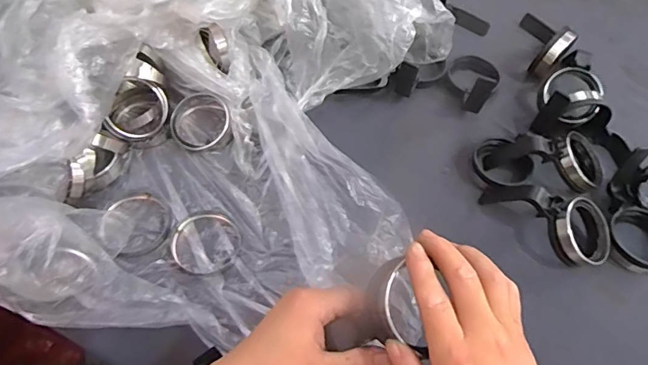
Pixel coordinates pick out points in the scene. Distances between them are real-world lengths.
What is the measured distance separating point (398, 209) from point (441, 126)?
6.21 inches

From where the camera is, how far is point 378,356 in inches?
12.56

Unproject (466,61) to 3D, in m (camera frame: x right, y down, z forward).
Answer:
(0.193, -0.164, 0.629)

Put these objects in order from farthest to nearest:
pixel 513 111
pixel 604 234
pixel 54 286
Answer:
pixel 513 111 > pixel 604 234 > pixel 54 286

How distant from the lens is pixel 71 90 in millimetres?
432

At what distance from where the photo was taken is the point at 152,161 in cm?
53.1

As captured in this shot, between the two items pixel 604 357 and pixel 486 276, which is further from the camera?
pixel 604 357

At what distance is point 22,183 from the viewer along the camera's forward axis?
17.10 inches

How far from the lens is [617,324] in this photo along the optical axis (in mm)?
476

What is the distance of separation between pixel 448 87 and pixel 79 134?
458mm

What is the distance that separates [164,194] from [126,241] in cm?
6.5

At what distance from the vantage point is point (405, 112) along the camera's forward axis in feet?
1.994

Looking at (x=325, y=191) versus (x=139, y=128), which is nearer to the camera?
(x=325, y=191)

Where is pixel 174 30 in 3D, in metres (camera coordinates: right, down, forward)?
(-0.167, -0.170, 0.517)

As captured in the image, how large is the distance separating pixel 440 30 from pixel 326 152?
20.8 cm

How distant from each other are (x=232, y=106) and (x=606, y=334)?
18.44 inches

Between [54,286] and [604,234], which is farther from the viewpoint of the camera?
[604,234]

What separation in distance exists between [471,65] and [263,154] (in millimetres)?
316

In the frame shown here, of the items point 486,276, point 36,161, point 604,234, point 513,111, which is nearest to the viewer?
point 486,276

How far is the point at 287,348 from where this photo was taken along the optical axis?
1.028 ft

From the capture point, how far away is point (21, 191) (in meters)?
0.430

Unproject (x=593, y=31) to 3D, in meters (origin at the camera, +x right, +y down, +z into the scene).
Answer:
(0.407, -0.228, 0.703)

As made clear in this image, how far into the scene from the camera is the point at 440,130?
1.955 feet
